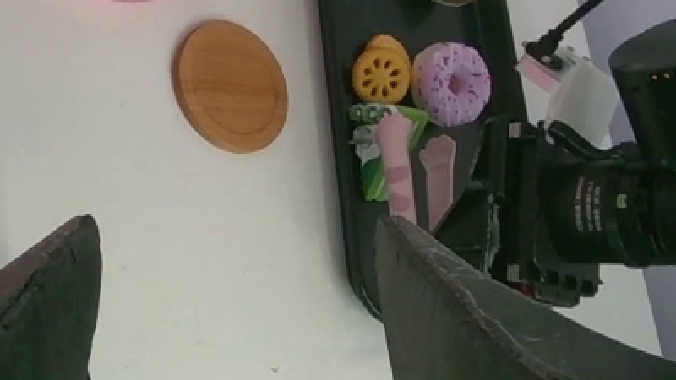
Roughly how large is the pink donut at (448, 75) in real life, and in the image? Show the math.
True size ≈ 6.6 cm
Edges: (451, 43), (451, 125)
Apparent size = 125 - 43 = 82 px
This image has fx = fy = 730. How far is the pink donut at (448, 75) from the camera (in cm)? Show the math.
Distance = focal length · true size / apparent size = 730 · 6.6 / 82 = 58.8 cm
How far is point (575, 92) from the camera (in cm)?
41.5
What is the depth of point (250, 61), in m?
0.491
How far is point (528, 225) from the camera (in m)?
0.390
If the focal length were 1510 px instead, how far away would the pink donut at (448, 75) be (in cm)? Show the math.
Distance = focal length · true size / apparent size = 1510 · 6.6 / 82 = 121.5 cm
